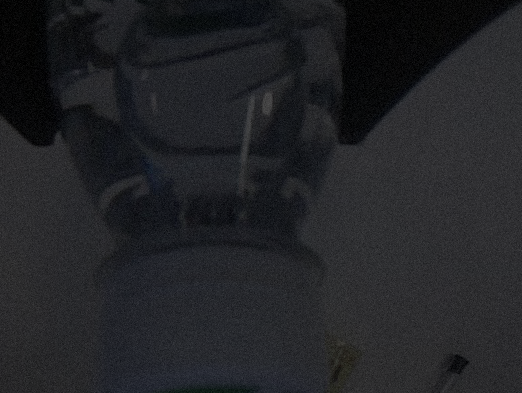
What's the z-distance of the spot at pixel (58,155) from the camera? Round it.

0.32m

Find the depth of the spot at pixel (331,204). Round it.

0.35m

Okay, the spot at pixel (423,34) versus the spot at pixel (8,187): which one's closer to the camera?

the spot at pixel (423,34)

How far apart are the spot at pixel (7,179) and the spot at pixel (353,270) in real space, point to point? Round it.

0.18m

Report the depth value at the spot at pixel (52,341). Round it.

0.31m

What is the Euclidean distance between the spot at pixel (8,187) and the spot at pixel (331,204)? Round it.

0.16m

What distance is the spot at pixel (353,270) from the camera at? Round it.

0.35m

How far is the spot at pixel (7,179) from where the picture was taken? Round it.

0.31m

